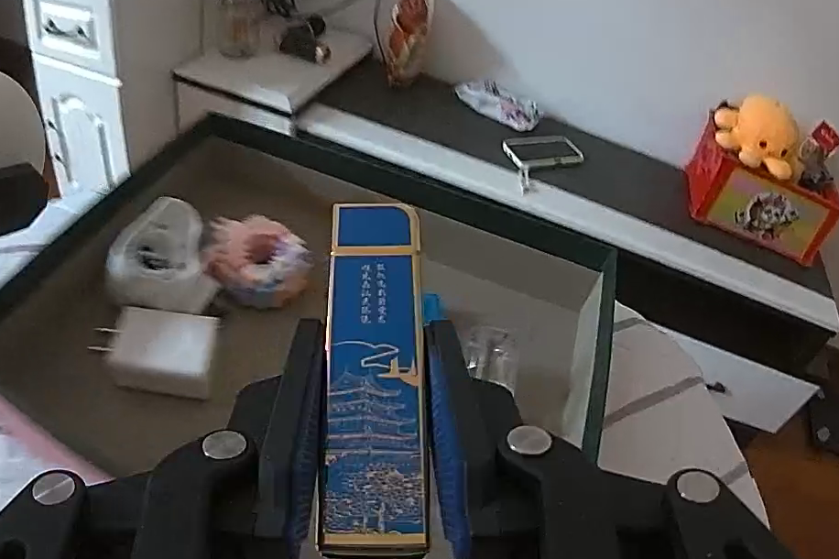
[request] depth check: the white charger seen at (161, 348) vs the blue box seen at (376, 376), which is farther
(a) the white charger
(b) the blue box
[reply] (a) the white charger
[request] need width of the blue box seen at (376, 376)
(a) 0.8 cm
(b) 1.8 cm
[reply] (b) 1.8 cm
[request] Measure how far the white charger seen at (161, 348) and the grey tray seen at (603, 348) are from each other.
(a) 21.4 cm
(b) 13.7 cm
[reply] (a) 21.4 cm
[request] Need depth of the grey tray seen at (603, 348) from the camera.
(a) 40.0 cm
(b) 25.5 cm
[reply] (b) 25.5 cm
